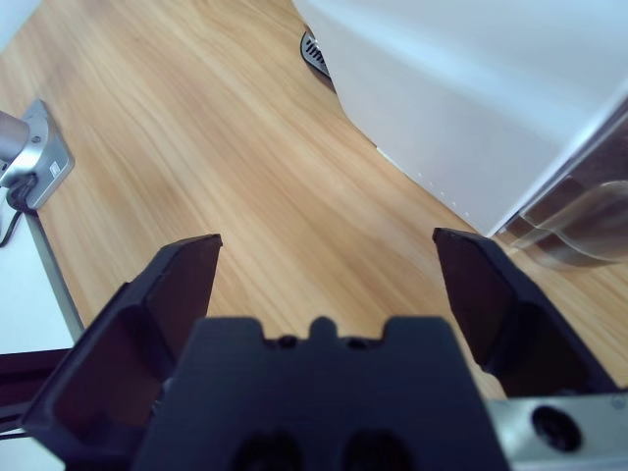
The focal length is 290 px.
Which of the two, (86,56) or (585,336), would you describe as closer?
(585,336)

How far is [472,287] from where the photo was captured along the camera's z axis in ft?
0.309

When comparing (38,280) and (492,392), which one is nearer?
(492,392)

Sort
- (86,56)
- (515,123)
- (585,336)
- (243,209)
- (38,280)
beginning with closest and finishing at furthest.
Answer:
(515,123) → (585,336) → (243,209) → (38,280) → (86,56)

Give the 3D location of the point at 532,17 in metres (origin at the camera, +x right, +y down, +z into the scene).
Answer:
(0.060, -0.066, 0.080)

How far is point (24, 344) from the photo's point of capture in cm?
38.0

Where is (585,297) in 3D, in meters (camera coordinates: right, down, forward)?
(0.188, 0.035, 0.205)

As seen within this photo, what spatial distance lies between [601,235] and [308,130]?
0.249 m

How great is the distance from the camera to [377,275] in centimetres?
25.3

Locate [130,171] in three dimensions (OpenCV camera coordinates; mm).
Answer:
(-243, -99, 369)

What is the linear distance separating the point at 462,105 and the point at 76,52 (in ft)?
2.084

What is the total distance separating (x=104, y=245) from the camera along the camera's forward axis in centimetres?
36.0

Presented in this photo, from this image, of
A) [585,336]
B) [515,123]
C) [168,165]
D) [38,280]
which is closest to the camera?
[515,123]

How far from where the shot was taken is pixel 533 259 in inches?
8.57

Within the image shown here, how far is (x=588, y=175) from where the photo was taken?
4.33 inches

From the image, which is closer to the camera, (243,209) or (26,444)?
(243,209)

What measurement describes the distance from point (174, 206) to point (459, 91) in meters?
0.314

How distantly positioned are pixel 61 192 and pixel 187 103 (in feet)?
0.759

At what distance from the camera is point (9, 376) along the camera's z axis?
0.187 m

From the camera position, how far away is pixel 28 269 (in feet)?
1.322

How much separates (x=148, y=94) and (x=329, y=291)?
363 mm

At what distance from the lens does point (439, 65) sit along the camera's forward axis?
0.122 meters

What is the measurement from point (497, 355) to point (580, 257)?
138mm
